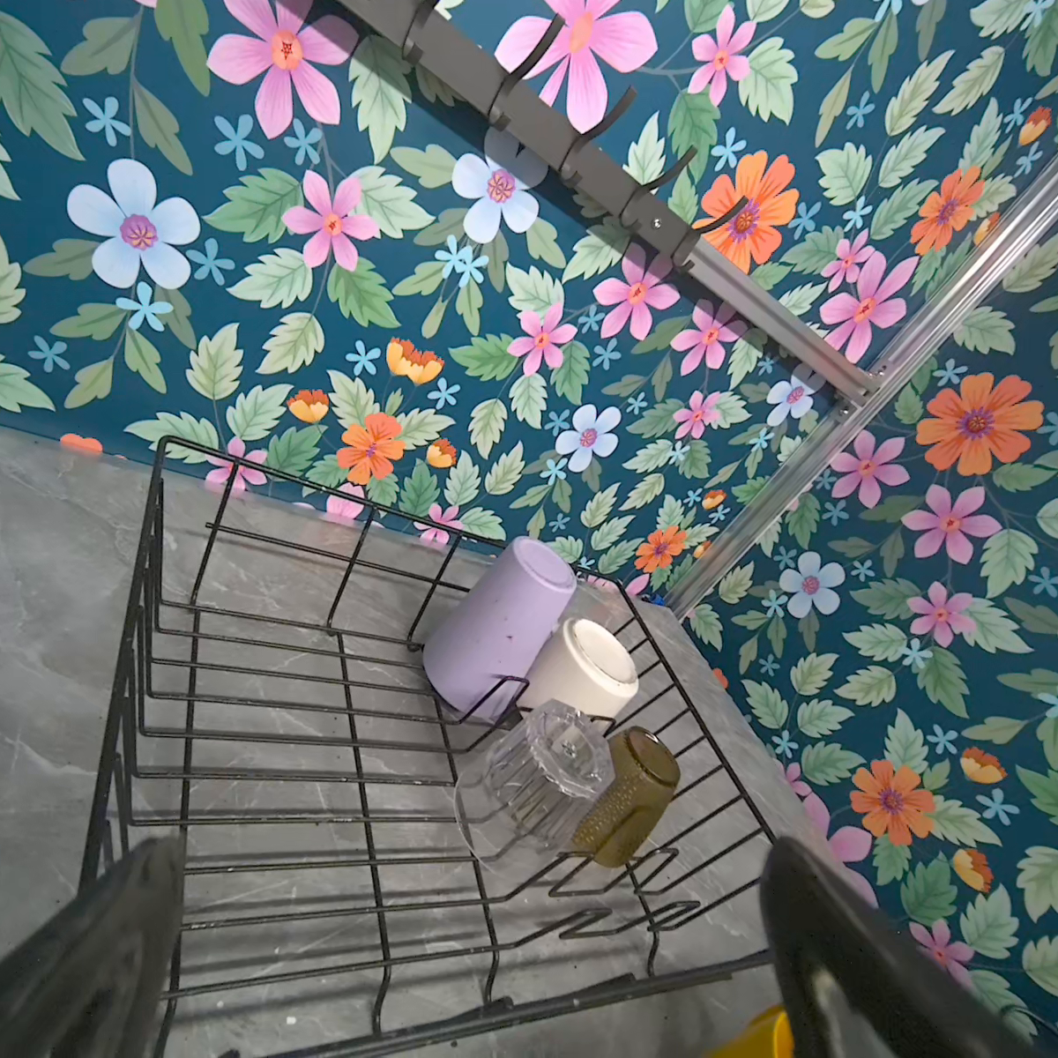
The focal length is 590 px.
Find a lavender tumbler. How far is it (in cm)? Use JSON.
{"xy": [486, 641], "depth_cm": 46.4}
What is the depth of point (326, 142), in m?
0.464
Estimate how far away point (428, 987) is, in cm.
35.0
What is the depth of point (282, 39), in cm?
41.8
